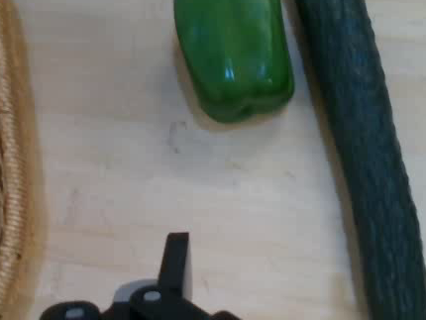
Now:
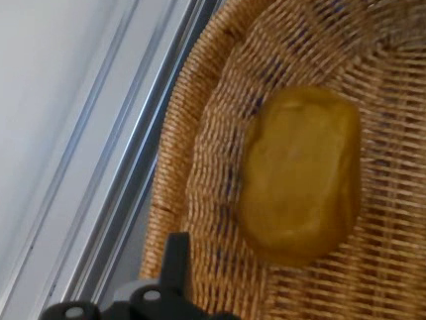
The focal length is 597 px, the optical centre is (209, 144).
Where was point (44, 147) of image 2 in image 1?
out of view
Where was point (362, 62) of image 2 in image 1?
out of view
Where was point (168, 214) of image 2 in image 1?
out of view
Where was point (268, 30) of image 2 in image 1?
out of view
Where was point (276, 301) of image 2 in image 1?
out of view
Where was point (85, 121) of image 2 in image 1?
out of view
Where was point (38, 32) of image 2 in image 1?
out of view
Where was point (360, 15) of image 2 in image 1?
out of view
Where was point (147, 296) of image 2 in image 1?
on the gripper
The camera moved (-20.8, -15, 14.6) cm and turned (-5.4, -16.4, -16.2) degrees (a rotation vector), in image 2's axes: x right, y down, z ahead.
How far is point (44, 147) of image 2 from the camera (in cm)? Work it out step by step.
In image 1: out of view, so can't triangulate
Depth ≈ 45.5 cm
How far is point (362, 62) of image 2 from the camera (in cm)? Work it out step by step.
In image 1: out of view, so can't triangulate
Depth ≈ 34.4 cm
